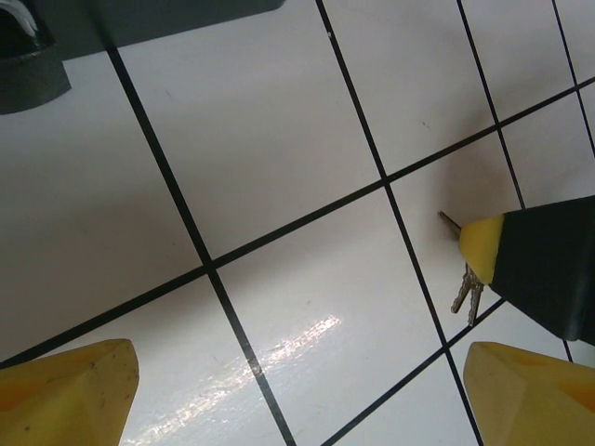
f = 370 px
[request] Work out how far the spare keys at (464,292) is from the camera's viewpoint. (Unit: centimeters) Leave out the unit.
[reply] 21
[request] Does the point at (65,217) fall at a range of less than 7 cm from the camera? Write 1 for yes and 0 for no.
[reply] 0
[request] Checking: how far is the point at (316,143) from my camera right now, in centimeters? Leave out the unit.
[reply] 17
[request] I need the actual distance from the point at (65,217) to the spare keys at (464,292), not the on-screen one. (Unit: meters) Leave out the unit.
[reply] 0.20
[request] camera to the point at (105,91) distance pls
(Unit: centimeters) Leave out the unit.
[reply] 14
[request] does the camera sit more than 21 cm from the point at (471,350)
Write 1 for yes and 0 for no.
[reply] 0
